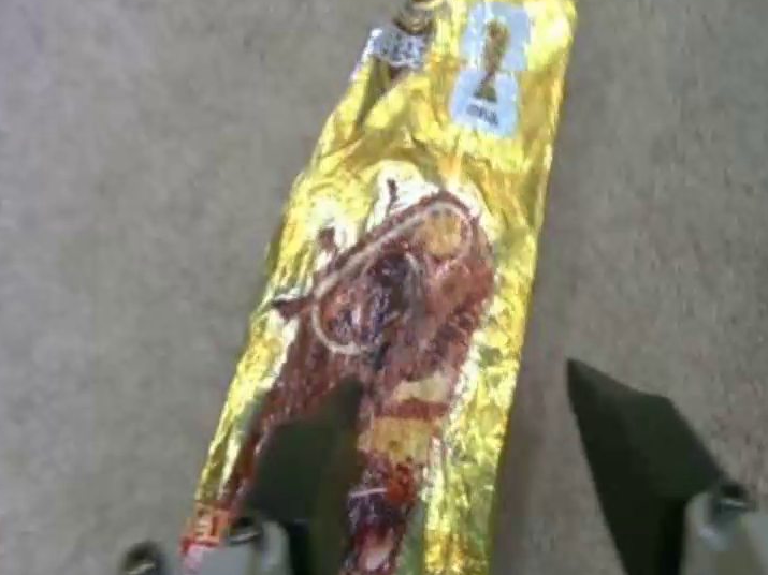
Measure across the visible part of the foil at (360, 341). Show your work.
Actual size ≈ 6.9 cm
Edge pixels: (249, 325), (519, 366)
Apparent size = √((519 - 249)² + (366 - 325)²) = 273 px
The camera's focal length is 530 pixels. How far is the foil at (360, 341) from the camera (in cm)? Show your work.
Distance = focal length · actual size / apparent size = 530 · 6.9 / 273 = 13.4 cm
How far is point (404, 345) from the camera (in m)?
0.13
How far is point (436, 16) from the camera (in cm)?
15.3
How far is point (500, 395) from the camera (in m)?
0.13
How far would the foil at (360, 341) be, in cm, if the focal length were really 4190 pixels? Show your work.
Distance = focal length · actual size / apparent size = 4190 · 6.9 / 273 = 105.9 cm
